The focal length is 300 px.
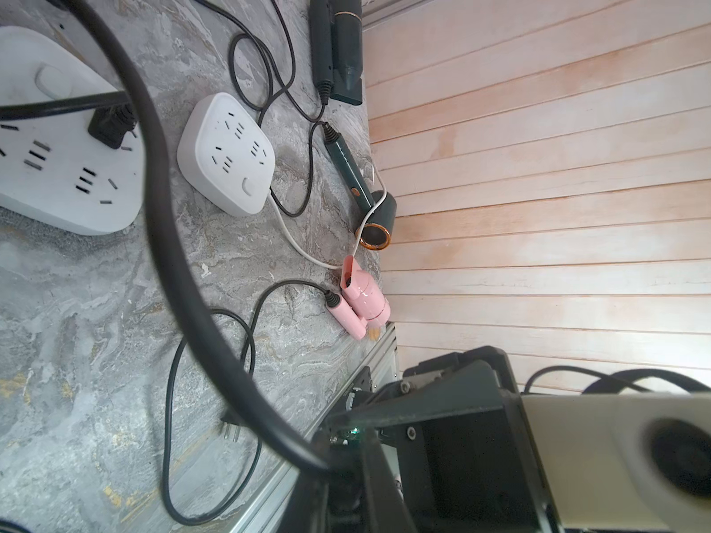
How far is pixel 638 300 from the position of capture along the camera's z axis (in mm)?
639

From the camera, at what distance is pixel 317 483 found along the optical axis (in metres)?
0.07

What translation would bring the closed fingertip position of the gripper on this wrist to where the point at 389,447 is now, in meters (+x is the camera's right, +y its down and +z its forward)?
(0.026, 0.062, 0.105)

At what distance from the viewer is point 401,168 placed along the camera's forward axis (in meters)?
0.77

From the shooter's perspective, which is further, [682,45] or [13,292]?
[682,45]

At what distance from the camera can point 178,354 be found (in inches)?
10.26

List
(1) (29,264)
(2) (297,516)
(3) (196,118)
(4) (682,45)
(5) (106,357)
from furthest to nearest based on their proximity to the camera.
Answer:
(4) (682,45) > (3) (196,118) > (5) (106,357) > (1) (29,264) > (2) (297,516)

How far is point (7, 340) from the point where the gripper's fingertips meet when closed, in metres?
0.22

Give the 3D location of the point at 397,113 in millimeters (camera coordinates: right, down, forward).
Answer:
(100, -352, 746)

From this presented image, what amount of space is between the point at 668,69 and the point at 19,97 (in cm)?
87.4

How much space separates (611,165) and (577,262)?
7.42 inches

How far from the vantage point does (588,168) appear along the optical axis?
2.060 feet

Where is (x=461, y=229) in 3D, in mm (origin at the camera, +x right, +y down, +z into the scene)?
(257, -83, 748)

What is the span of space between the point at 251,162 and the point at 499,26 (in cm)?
62.6

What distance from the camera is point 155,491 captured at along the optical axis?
0.814ft

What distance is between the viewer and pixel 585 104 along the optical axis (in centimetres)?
61.1

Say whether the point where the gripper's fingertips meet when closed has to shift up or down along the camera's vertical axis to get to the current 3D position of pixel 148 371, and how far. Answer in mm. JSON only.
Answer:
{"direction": "down", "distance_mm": 32}

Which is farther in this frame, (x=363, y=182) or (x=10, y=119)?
(x=363, y=182)

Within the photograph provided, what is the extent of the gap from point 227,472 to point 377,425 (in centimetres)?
28.2

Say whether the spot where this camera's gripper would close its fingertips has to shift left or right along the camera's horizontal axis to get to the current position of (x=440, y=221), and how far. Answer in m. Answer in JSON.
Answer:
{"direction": "right", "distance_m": 0.214}

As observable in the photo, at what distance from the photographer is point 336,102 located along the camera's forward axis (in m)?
0.57

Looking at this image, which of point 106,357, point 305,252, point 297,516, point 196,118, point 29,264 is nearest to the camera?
point 297,516

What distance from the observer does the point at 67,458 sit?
0.20 metres

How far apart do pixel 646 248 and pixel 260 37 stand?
2.554ft

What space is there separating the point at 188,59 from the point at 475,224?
63.9cm

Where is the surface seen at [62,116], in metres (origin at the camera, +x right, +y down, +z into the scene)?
(-0.182, -0.087, 0.180)

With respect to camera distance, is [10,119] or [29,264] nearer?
[10,119]
